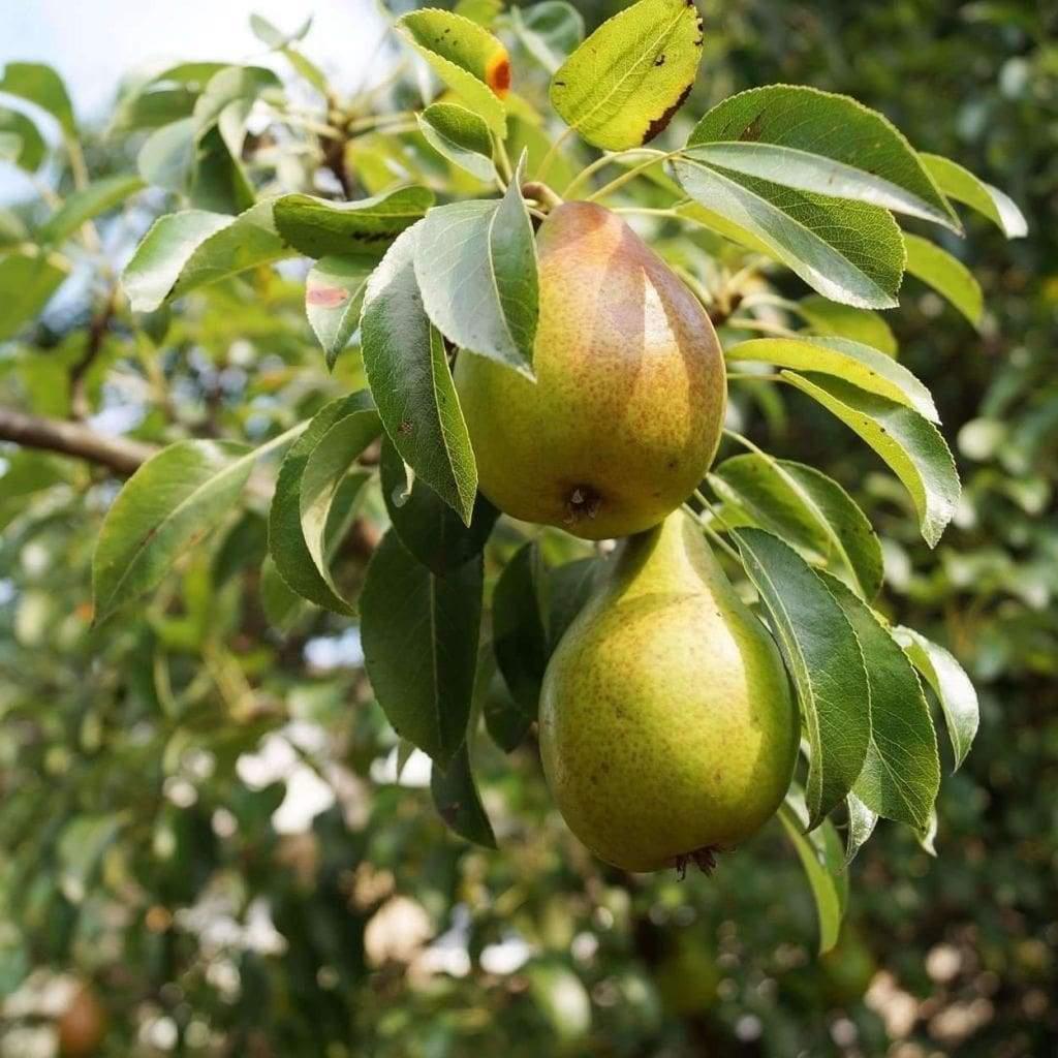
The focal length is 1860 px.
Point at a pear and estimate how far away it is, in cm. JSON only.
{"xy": [666, 711], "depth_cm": 48.1}
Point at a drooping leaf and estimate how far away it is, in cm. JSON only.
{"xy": [414, 380], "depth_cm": 45.6}
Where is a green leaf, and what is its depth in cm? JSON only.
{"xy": [813, 664], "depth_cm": 48.4}
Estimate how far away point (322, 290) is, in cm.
51.2
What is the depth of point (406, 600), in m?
0.550
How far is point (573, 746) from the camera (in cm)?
49.0
